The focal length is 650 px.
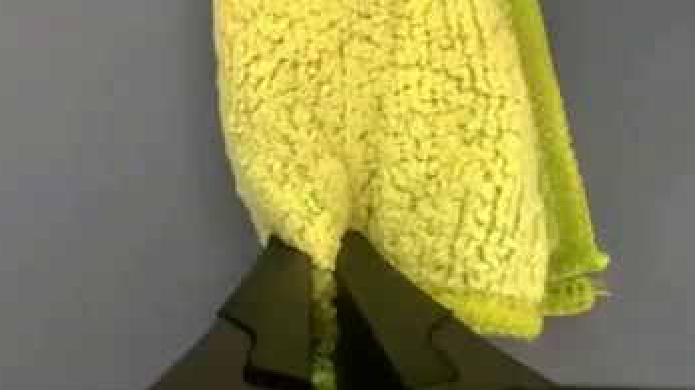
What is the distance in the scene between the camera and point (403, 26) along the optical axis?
11.7 cm

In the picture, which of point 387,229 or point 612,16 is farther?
point 612,16

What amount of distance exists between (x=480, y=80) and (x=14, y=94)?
0.095 meters

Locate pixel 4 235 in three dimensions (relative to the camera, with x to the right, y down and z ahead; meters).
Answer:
(-0.069, 0.009, 0.122)

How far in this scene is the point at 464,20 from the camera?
119 mm

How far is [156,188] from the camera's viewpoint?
0.424 ft

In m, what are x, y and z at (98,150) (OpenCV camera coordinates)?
(-0.052, -0.009, 0.129)

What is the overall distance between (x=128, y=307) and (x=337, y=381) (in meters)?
0.054

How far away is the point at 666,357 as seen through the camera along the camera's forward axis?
0.140 m

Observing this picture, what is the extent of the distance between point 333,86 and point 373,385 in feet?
0.184

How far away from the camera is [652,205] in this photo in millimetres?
147

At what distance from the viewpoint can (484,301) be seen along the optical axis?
0.116 m

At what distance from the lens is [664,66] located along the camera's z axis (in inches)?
6.14

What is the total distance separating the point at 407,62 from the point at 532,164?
0.029m

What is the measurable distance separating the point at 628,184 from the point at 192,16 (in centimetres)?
10.1

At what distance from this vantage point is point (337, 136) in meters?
0.111

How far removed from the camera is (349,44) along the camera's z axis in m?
0.113

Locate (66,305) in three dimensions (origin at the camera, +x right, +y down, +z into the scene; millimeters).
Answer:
(-55, 22, 121)
